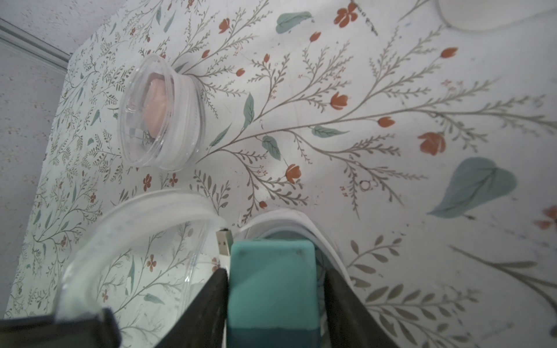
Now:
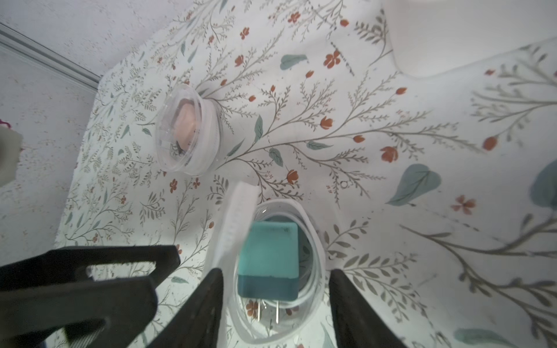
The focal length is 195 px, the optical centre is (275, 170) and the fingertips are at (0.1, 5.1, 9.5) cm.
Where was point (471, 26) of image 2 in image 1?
out of view
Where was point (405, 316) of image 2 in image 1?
out of view
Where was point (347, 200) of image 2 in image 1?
[370, 207]
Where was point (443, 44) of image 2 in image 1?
out of view
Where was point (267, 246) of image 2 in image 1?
[271, 279]
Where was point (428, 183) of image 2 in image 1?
[496, 185]
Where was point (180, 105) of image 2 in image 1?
[148, 81]
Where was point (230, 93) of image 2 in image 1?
[213, 66]
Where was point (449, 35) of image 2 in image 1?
out of view
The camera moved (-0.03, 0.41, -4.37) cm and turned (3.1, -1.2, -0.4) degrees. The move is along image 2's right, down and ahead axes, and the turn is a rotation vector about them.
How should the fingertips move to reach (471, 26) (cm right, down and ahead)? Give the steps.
Match in image 1: out of view, so can't triangulate
Estimated depth ≈ 12.9 cm
Right of the camera ≈ 13.1 cm
Down from the camera ≈ -8.9 cm
Offset = (right, down, depth) - fingertips = (13.1, -8.9, 12.9) - (0.1, 5.1, 9.5) = (13.0, -14.0, 3.4) cm
Between the fingers? no
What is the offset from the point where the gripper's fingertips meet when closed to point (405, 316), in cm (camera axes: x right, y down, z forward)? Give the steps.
Match in image 1: out of view, so can't triangulate
Estimated depth ≈ 11.8 cm
Right of the camera ≈ 7.9 cm
Down from the camera ≈ 8.3 cm
Offset = (right, down, depth) - fingertips = (7.9, 8.3, 11.8) - (0.1, 5.1, 9.5) = (7.8, 3.2, 2.3) cm
Between the fingers? no
